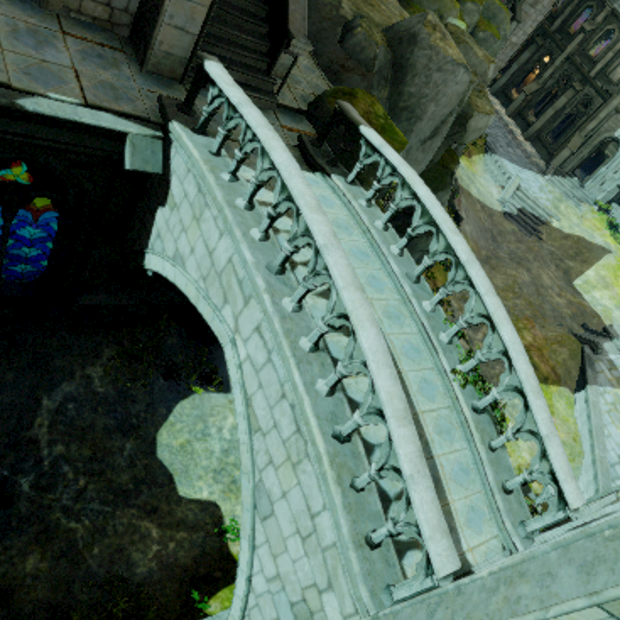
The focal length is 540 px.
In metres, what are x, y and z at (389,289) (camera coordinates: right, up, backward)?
(1.49, 0.34, -9.99)

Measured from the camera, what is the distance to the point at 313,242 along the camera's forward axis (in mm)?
7439

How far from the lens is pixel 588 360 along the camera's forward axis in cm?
2490

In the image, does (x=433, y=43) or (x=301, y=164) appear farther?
(x=433, y=43)

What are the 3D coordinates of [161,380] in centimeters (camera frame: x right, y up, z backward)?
(-377, -188, -1404)

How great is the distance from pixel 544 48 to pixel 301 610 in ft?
145

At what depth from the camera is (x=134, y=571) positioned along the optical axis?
10988 millimetres

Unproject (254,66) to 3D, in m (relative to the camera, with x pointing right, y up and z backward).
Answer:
(-1.17, 5.25, -12.52)

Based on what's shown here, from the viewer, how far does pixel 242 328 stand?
8.45 m

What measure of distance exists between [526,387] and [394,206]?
4257 mm

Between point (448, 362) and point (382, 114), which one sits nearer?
point (448, 362)

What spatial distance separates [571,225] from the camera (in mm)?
34769

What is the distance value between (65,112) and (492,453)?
8.79 meters

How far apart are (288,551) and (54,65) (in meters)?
8.77

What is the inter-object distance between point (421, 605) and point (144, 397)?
32.6ft

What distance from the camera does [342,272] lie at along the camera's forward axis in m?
6.90

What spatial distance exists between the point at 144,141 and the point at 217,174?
5.82 ft

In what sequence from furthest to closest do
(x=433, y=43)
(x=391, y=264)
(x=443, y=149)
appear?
(x=443, y=149) > (x=433, y=43) > (x=391, y=264)

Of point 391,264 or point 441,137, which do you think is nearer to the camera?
point 391,264

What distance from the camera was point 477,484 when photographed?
8482 millimetres

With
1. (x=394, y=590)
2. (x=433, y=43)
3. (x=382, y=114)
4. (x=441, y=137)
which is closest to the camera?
(x=394, y=590)

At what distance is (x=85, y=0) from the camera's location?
421 inches

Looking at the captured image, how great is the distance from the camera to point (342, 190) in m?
11.1
